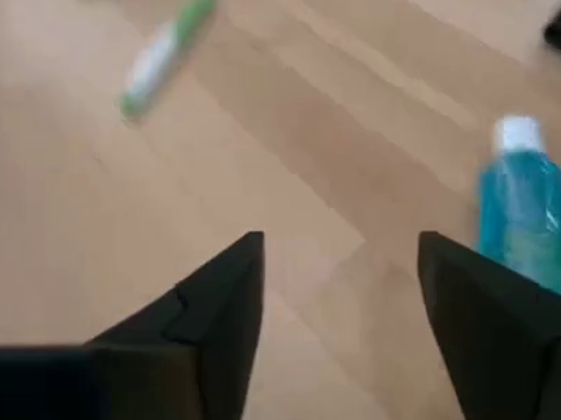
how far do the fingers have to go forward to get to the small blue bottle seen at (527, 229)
I'd say 7.0 cm.
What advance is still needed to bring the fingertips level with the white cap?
Approximately 11.0 cm.
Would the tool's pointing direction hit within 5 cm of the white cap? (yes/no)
No
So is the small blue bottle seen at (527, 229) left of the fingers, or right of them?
That's right.
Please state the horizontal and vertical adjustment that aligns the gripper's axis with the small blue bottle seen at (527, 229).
Shift 8.3 cm to the right and 3.0 cm down.
